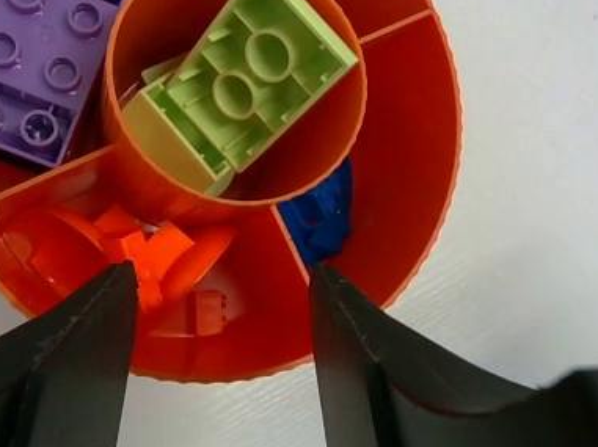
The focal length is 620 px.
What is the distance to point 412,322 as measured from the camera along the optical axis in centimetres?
28.5

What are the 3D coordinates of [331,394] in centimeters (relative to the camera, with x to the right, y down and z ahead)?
(0.6, 3.0, 10.9)

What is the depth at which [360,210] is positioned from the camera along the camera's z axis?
0.763 ft

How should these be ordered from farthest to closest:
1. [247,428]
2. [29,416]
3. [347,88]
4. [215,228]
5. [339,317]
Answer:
[247,428] > [215,228] > [347,88] > [339,317] > [29,416]

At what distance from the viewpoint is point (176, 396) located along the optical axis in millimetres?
247

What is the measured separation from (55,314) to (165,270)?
0.078m

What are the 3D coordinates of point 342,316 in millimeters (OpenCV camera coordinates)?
(7, 16, 107)

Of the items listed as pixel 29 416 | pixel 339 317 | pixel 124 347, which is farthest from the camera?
pixel 124 347

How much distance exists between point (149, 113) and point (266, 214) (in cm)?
4.1

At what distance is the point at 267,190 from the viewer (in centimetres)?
17.6

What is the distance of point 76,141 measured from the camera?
162 mm

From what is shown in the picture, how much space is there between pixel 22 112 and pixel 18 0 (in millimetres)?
28

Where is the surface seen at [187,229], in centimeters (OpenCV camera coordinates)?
(-3.5, 0.2, 19.0)

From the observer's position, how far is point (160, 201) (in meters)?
0.158

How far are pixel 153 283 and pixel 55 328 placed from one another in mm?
84

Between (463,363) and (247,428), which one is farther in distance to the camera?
(247,428)

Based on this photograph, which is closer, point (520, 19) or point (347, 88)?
point (347, 88)

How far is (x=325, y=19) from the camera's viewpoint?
153mm

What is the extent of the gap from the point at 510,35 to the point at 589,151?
0.236 ft

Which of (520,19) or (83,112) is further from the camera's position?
(520,19)

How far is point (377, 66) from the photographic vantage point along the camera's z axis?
218 millimetres

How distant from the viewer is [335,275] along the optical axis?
133 mm

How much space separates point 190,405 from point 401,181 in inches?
4.85
